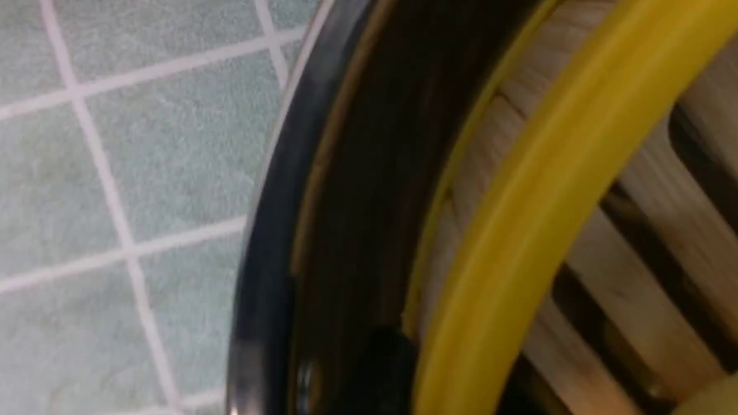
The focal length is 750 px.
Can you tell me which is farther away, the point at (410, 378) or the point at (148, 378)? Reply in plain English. That would be the point at (148, 378).
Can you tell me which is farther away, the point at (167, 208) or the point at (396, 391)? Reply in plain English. That would be the point at (167, 208).
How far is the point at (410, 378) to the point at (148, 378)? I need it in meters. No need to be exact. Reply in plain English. approx 0.09m
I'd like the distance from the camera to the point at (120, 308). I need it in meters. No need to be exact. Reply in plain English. 0.17m, roughly.
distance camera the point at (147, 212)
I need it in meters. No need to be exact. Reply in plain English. I'd say 0.16m.
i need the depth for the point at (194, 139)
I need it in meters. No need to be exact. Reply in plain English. 0.16m, roughly.
